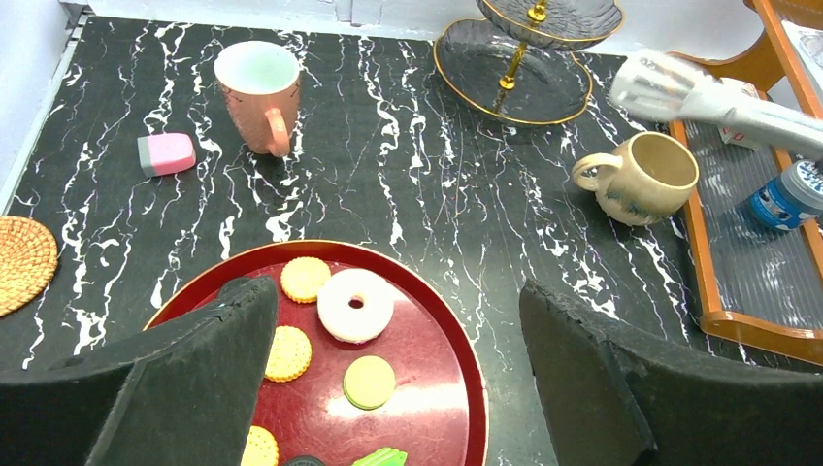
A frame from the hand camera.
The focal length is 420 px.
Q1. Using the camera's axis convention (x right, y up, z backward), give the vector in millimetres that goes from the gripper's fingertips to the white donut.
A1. -43, -42, -246

